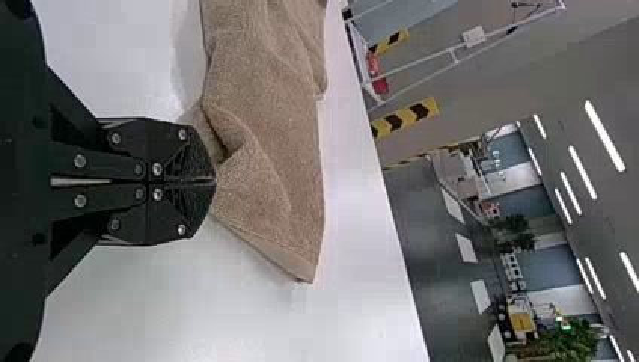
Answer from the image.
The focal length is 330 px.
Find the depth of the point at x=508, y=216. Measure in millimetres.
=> The point at x=508, y=216 sits about 13222 millimetres away.
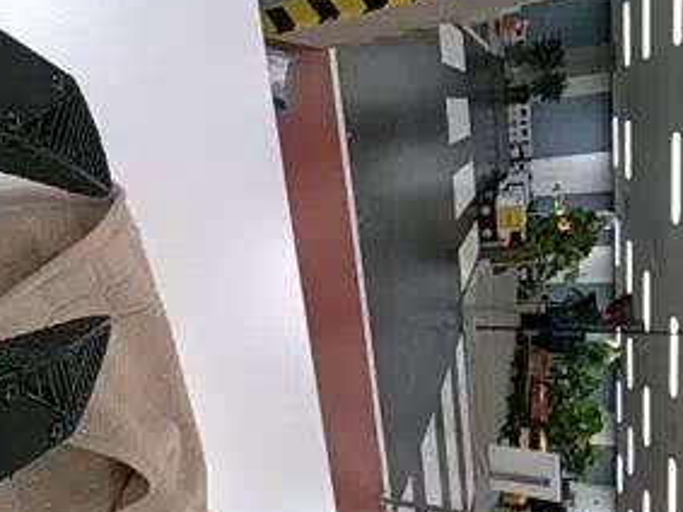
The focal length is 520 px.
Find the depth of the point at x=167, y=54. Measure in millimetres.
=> The point at x=167, y=54 sits about 406 millimetres away.
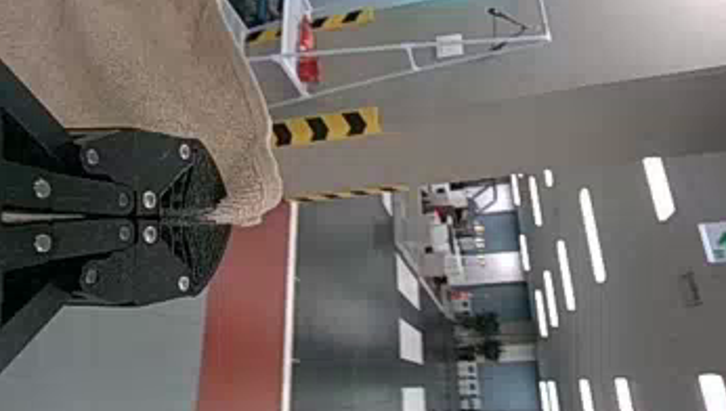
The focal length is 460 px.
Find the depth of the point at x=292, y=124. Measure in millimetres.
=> The point at x=292, y=124 sits about 2259 millimetres away.
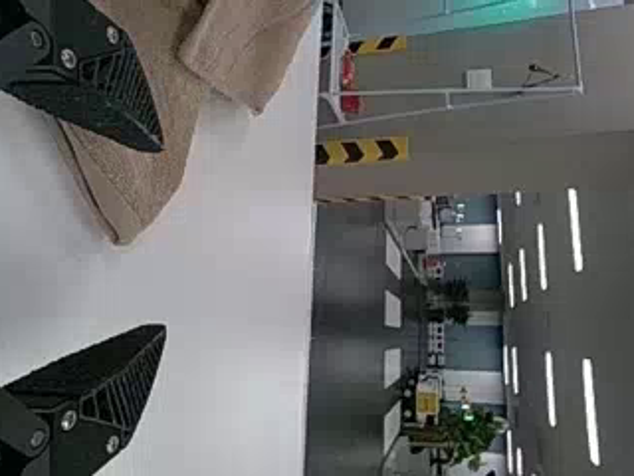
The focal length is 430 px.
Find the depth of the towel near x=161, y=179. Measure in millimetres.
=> The towel near x=161, y=179 sits about 316 millimetres away.
